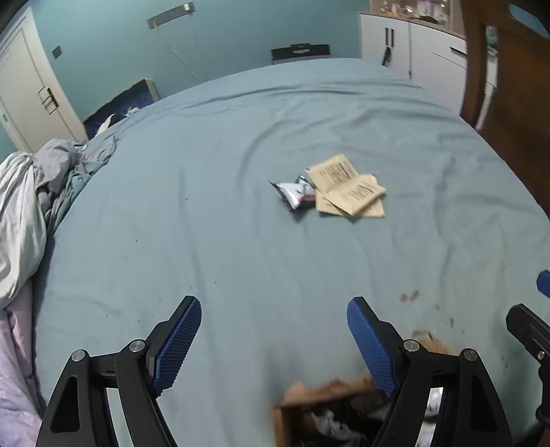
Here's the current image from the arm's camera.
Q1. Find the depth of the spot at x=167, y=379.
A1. 6.5 centimetres or so.

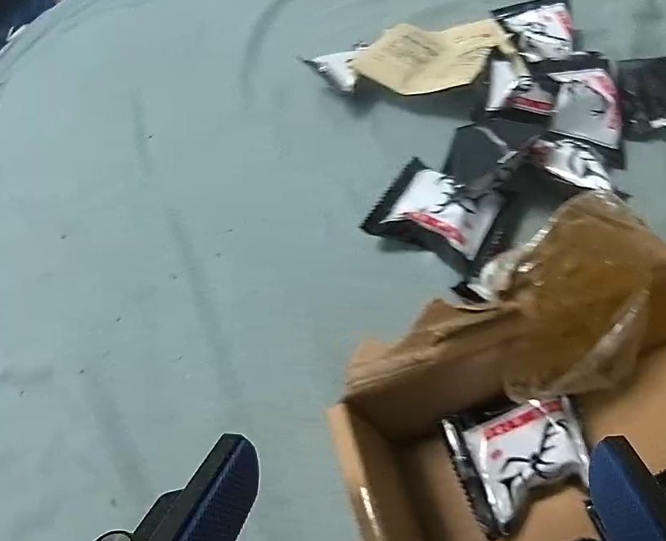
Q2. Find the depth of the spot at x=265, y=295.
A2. 27.6 centimetres or so.

